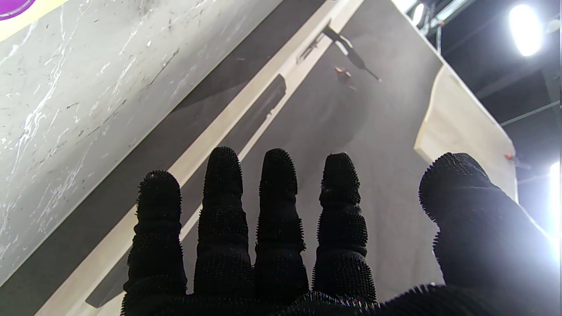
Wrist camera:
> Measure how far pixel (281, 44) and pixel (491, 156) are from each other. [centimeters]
101.7 centimetres
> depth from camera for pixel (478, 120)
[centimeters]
106.3 centimetres
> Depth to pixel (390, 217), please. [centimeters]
64.8 centimetres
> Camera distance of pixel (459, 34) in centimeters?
351.3 centimetres
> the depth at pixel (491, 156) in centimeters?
101.8 centimetres
